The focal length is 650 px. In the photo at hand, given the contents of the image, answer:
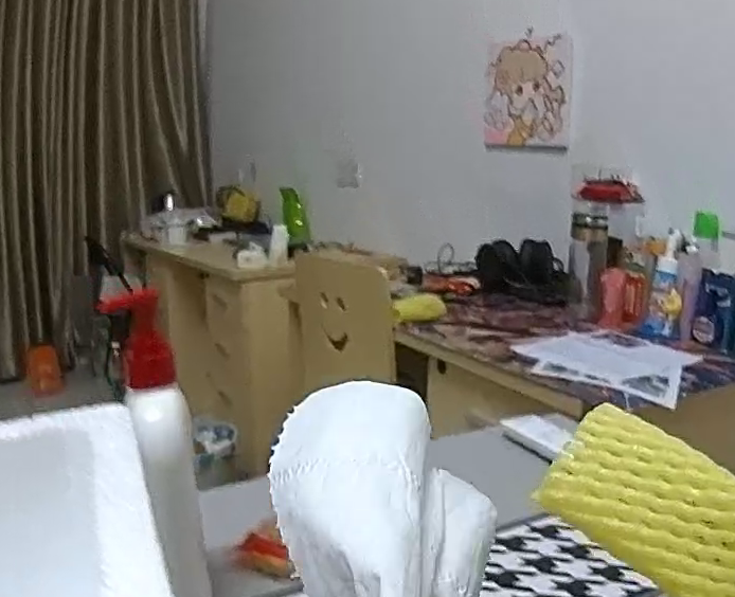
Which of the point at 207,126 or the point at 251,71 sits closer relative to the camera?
the point at 251,71

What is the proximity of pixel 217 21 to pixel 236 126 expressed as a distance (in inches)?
30.05

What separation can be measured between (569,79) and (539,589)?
138.5cm

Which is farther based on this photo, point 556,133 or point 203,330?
point 203,330

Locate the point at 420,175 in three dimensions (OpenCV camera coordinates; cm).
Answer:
(16.4, -39.7, 205.3)

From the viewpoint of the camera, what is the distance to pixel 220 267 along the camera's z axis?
1992 mm

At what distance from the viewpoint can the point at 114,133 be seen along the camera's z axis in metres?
3.551

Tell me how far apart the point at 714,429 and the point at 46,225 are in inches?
136.92

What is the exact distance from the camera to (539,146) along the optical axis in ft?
5.274

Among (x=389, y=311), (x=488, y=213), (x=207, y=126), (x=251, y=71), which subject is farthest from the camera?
(x=207, y=126)

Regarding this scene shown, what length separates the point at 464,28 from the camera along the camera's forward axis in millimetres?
1807

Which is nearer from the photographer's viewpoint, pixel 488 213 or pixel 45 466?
pixel 45 466

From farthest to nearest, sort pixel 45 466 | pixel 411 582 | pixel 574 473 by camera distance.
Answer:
pixel 45 466 → pixel 574 473 → pixel 411 582

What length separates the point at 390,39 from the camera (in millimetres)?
2134

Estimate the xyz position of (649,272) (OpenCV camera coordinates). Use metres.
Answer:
(0.564, -0.077, 1.244)

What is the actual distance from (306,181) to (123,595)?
266.1cm

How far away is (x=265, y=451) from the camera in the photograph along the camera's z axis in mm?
1961

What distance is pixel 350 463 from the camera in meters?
0.133

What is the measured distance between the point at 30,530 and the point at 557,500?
0.216m

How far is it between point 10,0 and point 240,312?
2.729 metres

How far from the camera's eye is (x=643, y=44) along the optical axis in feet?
4.281

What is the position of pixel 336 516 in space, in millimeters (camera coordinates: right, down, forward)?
(-6, 42, 122)

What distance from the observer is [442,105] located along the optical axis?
75.76 inches
